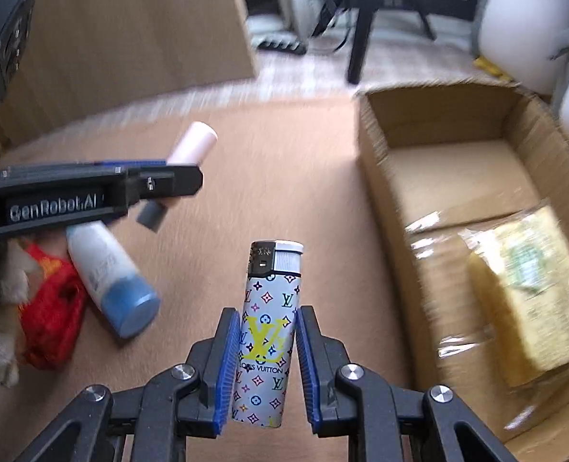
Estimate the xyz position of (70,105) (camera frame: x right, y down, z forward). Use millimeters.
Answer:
(-344, -209, 357)

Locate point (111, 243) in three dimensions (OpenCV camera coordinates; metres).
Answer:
(-0.145, 0.009, 0.219)

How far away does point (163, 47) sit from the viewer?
290 mm

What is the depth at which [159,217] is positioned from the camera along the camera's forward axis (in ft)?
0.543

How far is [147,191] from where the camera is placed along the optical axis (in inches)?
5.29

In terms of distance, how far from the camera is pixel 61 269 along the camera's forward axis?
0.209 metres

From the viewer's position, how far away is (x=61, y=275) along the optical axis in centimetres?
20.4

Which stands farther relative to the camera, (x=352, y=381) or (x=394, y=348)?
(x=394, y=348)

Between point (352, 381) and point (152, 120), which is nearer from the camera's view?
point (352, 381)

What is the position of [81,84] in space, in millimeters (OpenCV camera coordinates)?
(-300, -225, 328)

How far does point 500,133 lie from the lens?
217 millimetres

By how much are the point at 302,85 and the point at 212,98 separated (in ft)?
0.352

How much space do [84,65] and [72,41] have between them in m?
0.046

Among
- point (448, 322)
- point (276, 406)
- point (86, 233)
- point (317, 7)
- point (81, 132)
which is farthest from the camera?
point (81, 132)

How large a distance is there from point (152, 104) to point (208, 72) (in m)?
0.090

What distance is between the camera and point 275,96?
0.301m

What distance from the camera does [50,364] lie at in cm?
17.5

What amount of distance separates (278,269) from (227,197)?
0.143m

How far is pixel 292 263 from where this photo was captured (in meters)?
0.120

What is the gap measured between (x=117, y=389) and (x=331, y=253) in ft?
0.651

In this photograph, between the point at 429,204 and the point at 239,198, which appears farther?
the point at 239,198

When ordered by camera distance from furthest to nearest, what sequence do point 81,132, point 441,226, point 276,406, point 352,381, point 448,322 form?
point 81,132
point 441,226
point 448,322
point 276,406
point 352,381

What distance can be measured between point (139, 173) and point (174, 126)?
0.704 feet
